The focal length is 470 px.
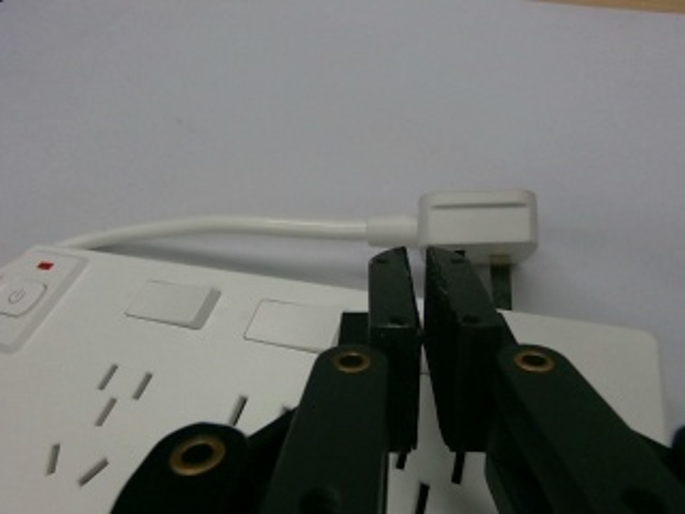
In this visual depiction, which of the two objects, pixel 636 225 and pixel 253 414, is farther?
pixel 636 225

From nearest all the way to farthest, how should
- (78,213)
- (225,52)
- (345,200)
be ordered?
(345,200)
(78,213)
(225,52)

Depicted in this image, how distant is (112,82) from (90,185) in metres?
0.111

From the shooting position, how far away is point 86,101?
1.022 feet

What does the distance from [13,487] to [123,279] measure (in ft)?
0.209

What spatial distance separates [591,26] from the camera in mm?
244

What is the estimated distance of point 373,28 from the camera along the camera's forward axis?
0.294m

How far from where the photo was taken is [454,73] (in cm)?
24.3

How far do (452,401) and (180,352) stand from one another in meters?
0.088

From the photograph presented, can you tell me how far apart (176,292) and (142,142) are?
148 millimetres

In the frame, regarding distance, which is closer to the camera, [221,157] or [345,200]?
[345,200]

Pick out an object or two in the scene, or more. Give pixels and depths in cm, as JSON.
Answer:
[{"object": "white plug", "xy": [480, 223], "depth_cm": 13.3}]

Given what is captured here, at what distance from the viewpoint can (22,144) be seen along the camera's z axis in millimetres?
294

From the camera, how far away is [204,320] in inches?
5.59

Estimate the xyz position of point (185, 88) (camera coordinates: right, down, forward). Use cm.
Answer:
(-9.7, -10.4, 29.5)

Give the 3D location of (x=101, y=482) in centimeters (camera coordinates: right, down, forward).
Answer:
(-5.9, 5.5, 11.8)

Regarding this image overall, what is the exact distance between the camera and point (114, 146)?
26.8cm

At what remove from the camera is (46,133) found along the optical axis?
295 mm
